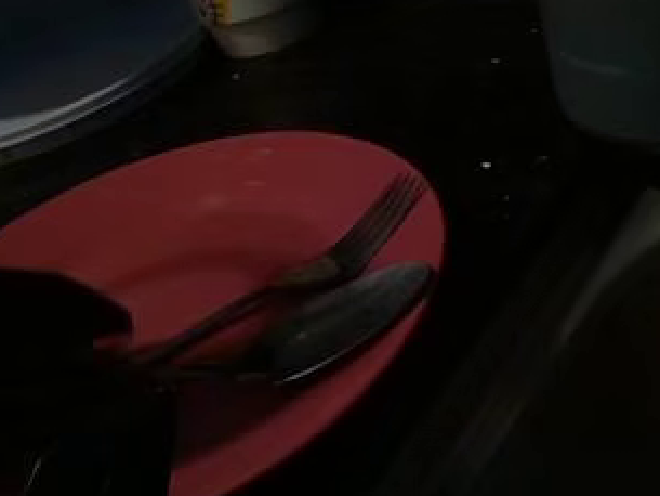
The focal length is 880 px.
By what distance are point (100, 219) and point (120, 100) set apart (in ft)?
0.445

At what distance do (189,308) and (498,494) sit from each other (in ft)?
0.425

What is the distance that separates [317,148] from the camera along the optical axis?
1.187 feet

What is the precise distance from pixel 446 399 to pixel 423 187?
8.2cm

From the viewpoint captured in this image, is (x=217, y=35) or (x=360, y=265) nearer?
(x=360, y=265)

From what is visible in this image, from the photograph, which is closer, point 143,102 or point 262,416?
point 262,416

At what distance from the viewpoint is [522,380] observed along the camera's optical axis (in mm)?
290

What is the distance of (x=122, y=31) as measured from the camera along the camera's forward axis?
51.2cm

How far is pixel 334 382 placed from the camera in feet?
0.824

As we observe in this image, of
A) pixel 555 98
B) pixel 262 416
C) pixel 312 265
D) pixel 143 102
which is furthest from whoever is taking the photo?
pixel 143 102

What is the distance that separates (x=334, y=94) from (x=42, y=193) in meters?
0.157

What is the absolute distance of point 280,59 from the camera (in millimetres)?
507

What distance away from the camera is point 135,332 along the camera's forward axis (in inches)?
12.47

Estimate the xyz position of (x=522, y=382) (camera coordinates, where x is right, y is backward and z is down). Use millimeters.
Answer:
(65, -290, 45)

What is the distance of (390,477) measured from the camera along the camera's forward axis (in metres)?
0.249

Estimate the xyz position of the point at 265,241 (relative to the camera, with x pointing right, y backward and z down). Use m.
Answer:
(-0.025, -0.343, -0.003)

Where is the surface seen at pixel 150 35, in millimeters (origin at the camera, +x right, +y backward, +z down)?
(-105, -519, -124)

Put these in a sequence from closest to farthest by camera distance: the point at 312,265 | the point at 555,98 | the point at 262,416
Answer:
the point at 262,416 → the point at 312,265 → the point at 555,98

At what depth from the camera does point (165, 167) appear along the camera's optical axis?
385 mm

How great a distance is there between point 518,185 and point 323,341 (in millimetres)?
115

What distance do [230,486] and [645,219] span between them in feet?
0.646

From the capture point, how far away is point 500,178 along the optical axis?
0.346 meters

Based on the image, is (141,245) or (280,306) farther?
(141,245)
